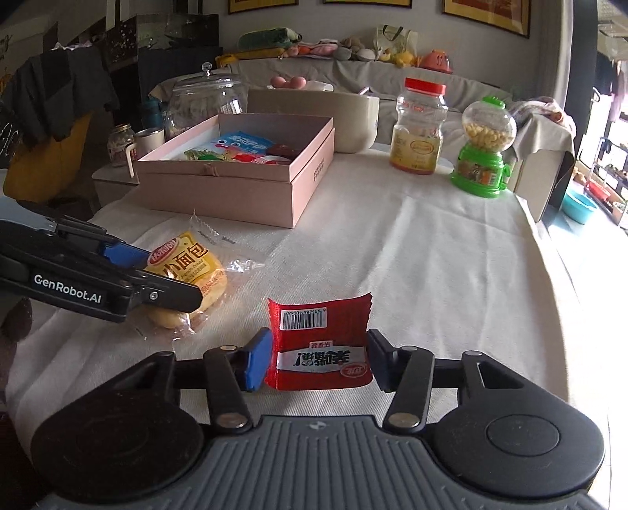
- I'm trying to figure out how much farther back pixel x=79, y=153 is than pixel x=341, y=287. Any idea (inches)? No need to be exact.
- 39 inches.
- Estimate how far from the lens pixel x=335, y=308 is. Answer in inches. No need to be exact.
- 6 inches.
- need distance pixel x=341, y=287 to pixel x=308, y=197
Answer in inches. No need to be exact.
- 6 inches.
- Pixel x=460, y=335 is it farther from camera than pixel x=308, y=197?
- No.
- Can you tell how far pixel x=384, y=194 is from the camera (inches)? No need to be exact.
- 14 inches.
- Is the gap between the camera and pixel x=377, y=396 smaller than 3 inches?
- No.
